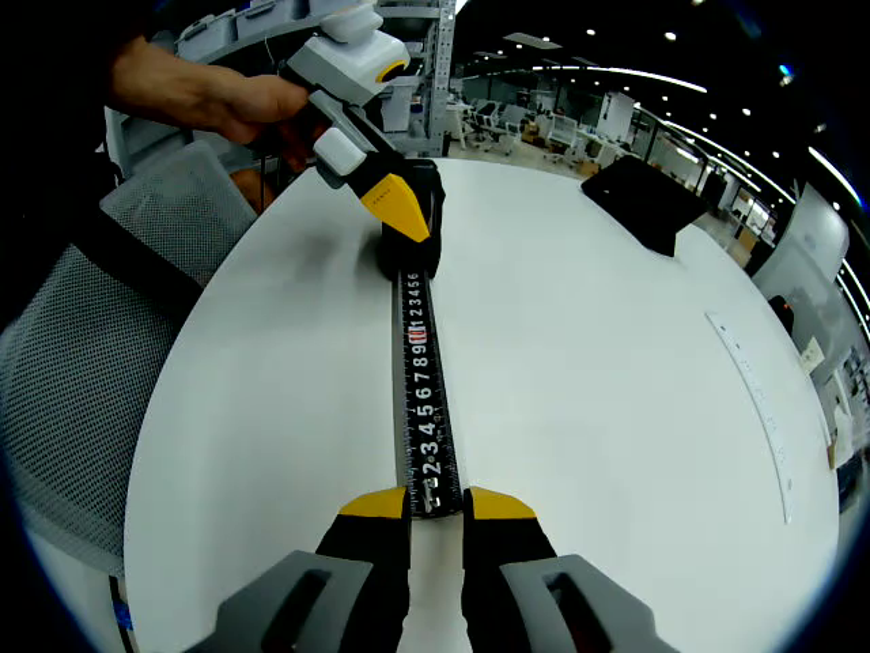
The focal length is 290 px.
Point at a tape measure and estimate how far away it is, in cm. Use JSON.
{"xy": [430, 455], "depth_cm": 11.8}
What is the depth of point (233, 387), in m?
0.15
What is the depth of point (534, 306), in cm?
21.8
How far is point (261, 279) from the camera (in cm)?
22.2
